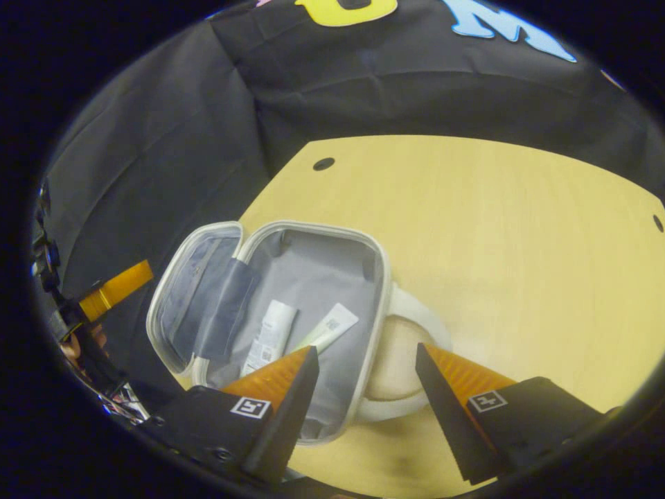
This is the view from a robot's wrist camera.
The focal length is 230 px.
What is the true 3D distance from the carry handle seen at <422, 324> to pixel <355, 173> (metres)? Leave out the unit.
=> 0.359
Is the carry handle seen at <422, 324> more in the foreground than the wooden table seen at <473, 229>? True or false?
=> true
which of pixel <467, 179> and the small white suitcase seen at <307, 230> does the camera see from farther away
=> pixel <467, 179>
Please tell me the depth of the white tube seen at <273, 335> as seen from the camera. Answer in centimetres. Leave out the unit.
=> 24.1
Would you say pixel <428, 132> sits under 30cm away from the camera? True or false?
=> false
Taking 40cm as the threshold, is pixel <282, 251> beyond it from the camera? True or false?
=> false
